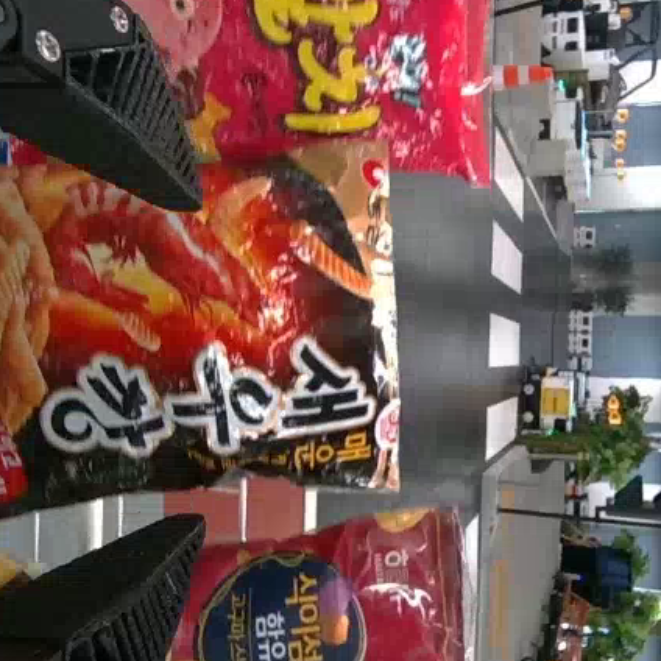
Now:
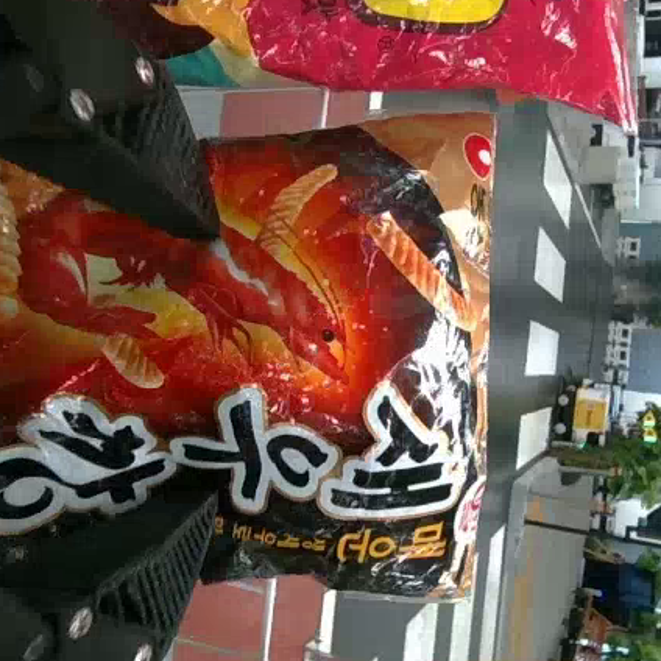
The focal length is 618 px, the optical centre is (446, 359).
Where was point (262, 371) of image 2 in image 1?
[221, 332]
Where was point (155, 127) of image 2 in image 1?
moved
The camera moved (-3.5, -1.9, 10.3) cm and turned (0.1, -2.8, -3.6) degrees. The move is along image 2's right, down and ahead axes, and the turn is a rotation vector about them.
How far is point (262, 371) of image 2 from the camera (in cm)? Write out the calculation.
Same point in image 1: (221, 332)
Lens distortion: small
Corrected for the turn = (221, 332) rotated by (-0.1, 2.8, 3.6) degrees = (257, 321)
Disparity in y = 321 − 371 = -50 px
Pixels from centre = 321 − 359 = -38 px
Depth = (focal length × move down − pixels from centre × move ahead) ÷ disparity = (618 × (-1.9) − (-38) × 10.3) ÷ (-50) = (-1174.2 − (-391.4)) ÷ (-50) = -782.8 ÷ (-50) = 15.7 cm
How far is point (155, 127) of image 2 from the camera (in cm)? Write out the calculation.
Same point in image 1: it moved, so can't triangulate
Estimated depth ≈ 12.4 cm
